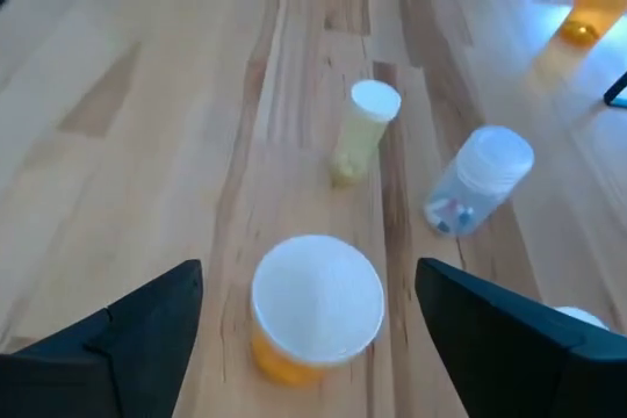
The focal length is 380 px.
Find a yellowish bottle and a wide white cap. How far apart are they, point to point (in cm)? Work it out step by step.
Yellowish bottle: pixel (373, 108), depth ≈ 19.3 cm
Wide white cap: pixel (495, 160), depth ≈ 18.1 cm
Gap across the image ≈ 6.3 cm
Depth gap = 19.3 - 18.1 = 1.2 cm
Straight-line distance = sqrt(gap across the image^2 + depth gap^2) = sqrt(6.3^2 + 1.2^2) = 6.4 cm
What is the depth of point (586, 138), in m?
0.293
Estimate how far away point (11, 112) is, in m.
0.246
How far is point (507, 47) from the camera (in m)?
0.359
